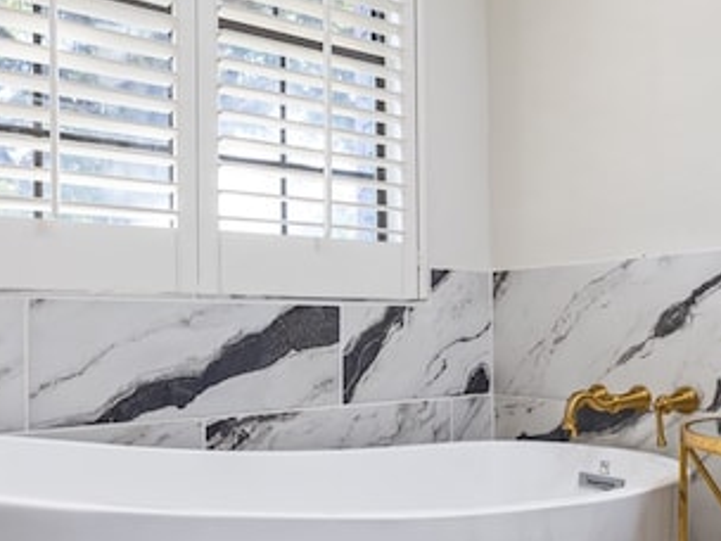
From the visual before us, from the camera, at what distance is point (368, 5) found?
184 centimetres

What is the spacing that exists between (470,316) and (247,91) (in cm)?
79

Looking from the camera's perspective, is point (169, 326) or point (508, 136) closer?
point (169, 326)

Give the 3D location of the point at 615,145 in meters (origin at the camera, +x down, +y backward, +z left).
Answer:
(-0.27, -1.64, -0.57)

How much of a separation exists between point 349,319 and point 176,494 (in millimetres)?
581

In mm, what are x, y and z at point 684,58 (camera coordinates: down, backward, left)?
(-426, -1506, -659)

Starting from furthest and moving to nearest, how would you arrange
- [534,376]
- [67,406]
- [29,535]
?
1. [534,376]
2. [67,406]
3. [29,535]

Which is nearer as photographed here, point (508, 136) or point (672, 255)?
point (672, 255)

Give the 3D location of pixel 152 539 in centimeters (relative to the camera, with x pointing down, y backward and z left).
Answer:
(28, -73, 21)

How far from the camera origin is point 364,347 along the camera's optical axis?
175cm

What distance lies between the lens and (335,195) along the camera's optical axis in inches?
69.6

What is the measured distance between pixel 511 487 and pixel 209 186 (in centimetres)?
93

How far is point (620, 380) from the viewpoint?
1.56m

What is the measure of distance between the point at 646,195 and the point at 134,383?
114 cm

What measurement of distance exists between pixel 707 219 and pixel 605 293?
0.90 feet

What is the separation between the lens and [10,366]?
54.1 inches

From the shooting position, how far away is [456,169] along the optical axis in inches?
76.5

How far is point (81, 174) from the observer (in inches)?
58.0

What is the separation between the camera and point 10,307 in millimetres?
1384

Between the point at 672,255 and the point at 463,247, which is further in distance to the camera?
the point at 463,247

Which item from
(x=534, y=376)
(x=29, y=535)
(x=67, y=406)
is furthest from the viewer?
(x=534, y=376)

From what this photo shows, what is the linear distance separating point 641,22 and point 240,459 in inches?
49.2

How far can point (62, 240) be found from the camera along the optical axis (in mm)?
1439
